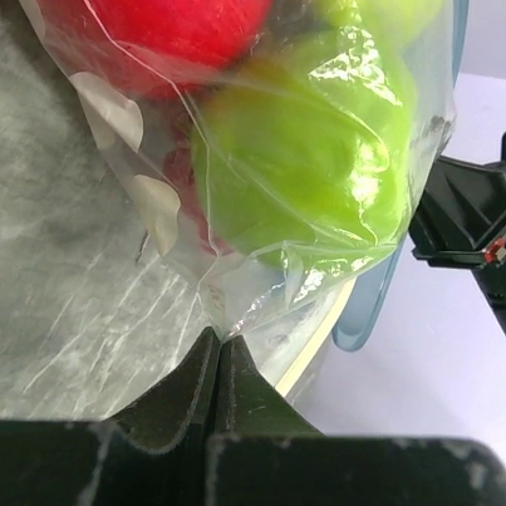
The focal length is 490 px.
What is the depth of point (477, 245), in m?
0.330
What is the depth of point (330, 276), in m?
0.148
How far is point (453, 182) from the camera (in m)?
0.339
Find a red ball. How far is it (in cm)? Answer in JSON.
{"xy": [152, 35], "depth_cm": 12.9}
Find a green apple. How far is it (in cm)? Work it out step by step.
Pixel: (300, 145)
Edge pixels: (192, 143), (406, 153)
Span in the image = sqrt((406 - 192)^2 + (153 - 143)^2) = 214 px
True span ≈ 6.2 cm
Depth = focal length * true span / span in the image = 490 * 6.2 / 214 = 14.2 cm
